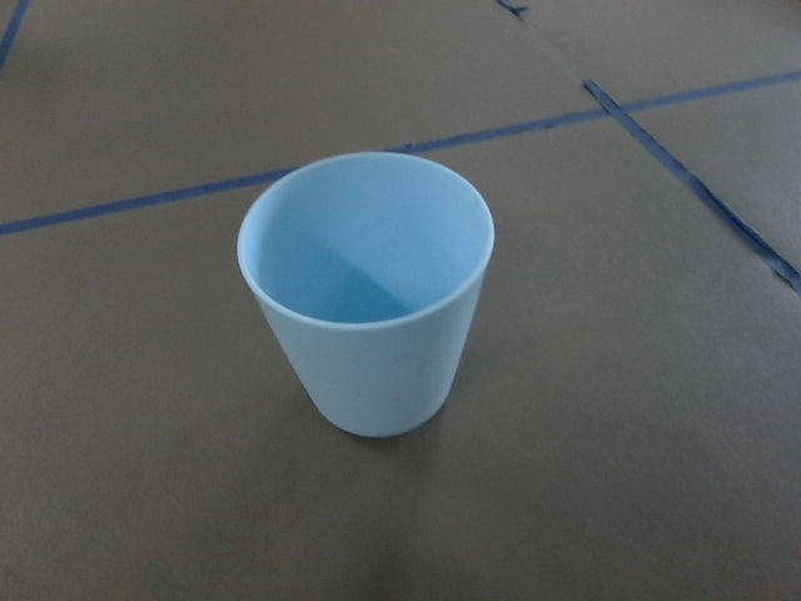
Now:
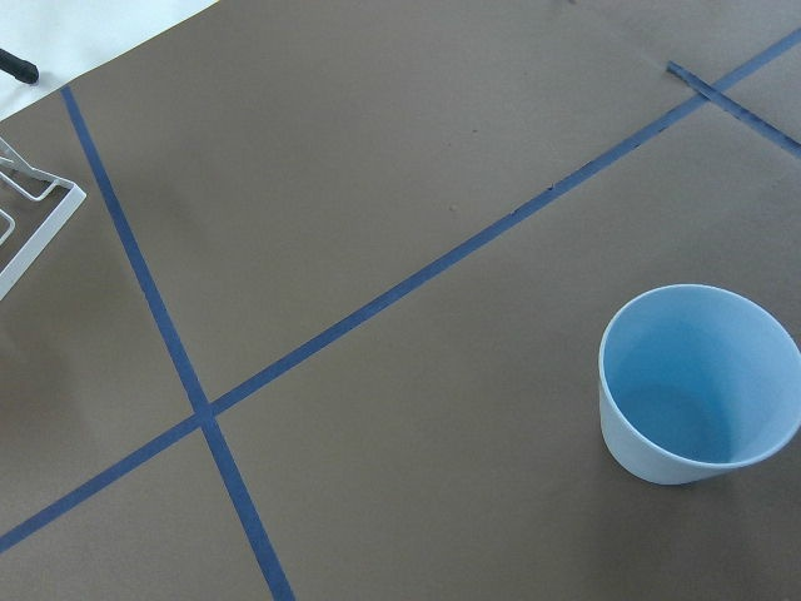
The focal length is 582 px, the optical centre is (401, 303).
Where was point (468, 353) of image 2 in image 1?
[225, 260]
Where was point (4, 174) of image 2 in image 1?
out of view
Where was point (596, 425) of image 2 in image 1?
hidden
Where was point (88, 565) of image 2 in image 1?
out of view
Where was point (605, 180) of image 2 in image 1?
[466, 152]
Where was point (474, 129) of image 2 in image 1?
[366, 86]
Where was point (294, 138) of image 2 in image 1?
[196, 56]
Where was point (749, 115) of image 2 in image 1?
[645, 135]
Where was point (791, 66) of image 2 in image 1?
[711, 109]
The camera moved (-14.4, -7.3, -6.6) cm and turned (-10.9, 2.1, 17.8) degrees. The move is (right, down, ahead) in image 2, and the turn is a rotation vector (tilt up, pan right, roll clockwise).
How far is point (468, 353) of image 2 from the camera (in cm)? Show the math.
Match in image 1: (225, 260)
Lens distortion: small
With the camera's turn undone = (225, 260) rotated by (10.9, -2.1, -17.8) degrees = (175, 209)
Parallax in x = 175 - 468 = -293 px
Pixels from centre = 175 - 401 = -226 px
Depth = (focal length * move right - pixels from centre * move ahead) / parallax = (582 * (-14.4) - (-226) * (-6.6)) / (-293) = (-8380.8 - 1491.6) / (-293) = -9872.4 / (-293) = 33.7 cm
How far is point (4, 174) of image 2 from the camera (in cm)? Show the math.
Match in image 1: out of view, so can't triangulate
Depth by eye ≈ 48.2 cm
